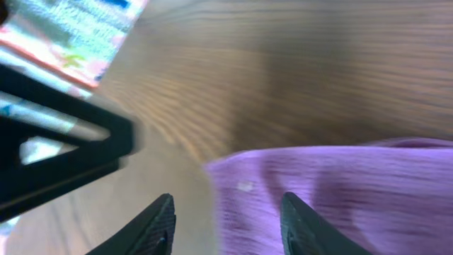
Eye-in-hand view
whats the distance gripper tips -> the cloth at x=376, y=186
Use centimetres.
Close to 8.8cm.
